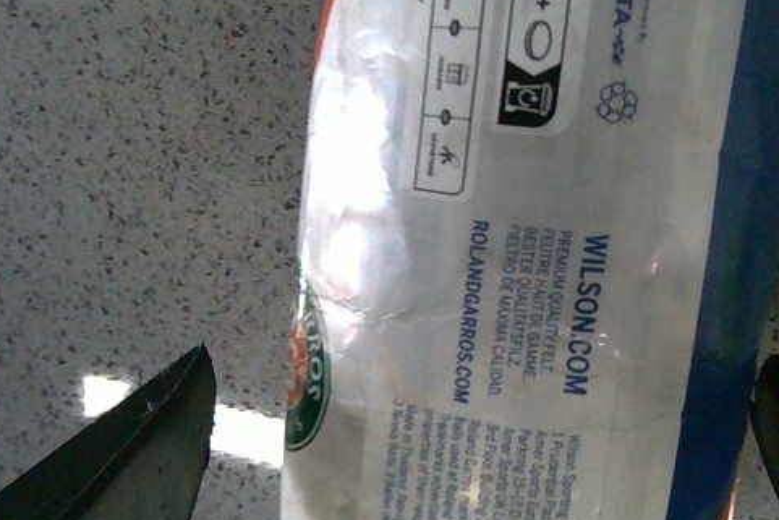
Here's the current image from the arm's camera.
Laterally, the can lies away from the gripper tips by 0.7 cm right.
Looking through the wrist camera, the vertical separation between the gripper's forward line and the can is 3.3 cm up.
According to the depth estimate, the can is 7.5 cm from the camera.
